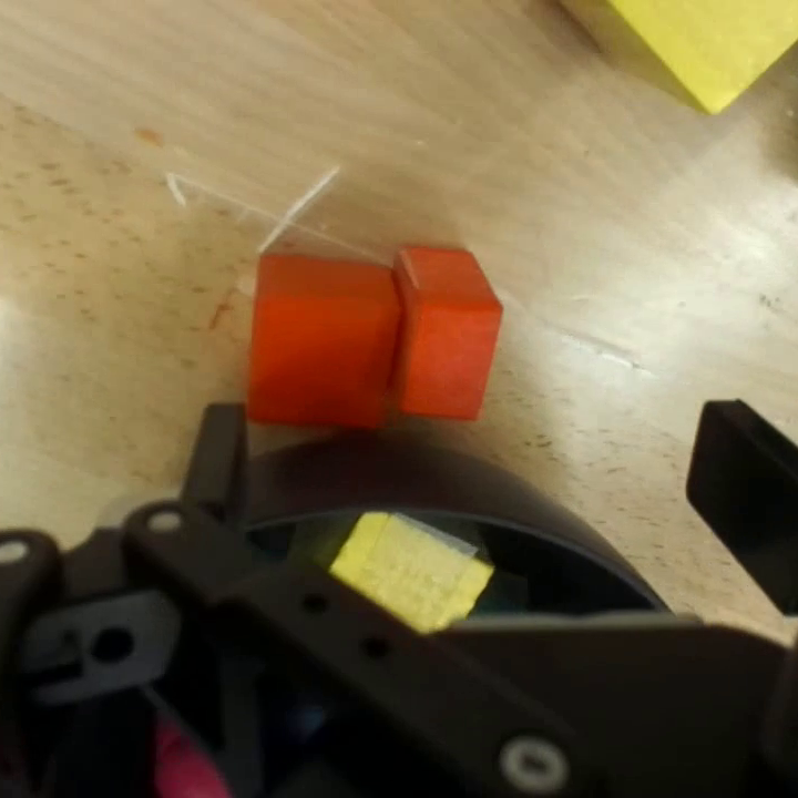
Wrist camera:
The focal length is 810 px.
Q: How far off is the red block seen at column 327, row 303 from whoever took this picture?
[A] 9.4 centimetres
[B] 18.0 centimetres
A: B
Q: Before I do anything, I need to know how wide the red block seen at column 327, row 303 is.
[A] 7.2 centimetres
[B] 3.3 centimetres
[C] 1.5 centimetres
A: B
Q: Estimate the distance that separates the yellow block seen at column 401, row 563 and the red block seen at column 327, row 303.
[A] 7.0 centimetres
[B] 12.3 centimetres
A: A
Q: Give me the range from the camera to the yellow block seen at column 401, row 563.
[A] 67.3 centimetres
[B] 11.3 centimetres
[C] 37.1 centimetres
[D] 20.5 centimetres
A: D
